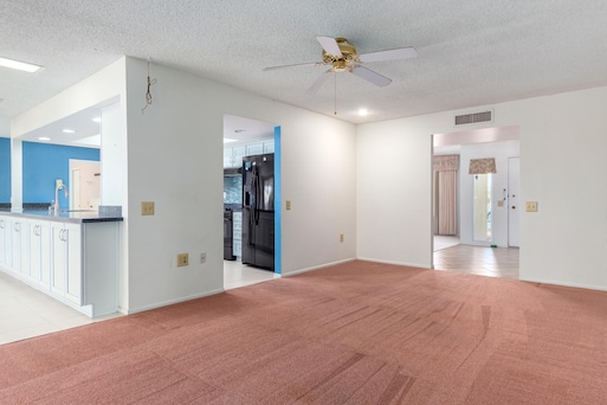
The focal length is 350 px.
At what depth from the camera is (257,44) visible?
10.2ft

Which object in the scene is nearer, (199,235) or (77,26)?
(77,26)

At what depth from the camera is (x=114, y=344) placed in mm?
2752

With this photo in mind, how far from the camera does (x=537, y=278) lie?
4.76 m

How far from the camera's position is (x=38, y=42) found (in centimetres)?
306

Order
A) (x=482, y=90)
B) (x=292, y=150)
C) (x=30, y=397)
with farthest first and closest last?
(x=292, y=150) > (x=482, y=90) > (x=30, y=397)

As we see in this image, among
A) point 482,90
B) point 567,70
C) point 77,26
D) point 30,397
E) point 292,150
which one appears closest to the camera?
point 30,397

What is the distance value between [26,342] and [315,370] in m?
2.32

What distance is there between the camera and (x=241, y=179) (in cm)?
624

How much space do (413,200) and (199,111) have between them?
3.67 metres

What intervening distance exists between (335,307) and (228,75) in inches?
111

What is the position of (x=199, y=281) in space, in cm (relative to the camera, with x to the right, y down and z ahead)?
(-120, 90, 404)

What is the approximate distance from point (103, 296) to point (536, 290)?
493cm

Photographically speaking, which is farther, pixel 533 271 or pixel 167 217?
pixel 533 271

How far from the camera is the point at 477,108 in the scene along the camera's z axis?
17.1ft

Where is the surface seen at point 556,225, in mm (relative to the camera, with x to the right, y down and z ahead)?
(3374, 304, 4632)

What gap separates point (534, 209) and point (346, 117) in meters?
3.12

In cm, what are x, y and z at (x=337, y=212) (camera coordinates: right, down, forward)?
(60, 17, 607)

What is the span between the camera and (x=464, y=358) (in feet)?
8.22

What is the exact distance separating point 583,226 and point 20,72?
6940 millimetres

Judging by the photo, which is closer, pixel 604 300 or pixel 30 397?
pixel 30 397

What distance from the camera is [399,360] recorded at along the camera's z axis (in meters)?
2.46

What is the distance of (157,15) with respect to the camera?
2.62 m
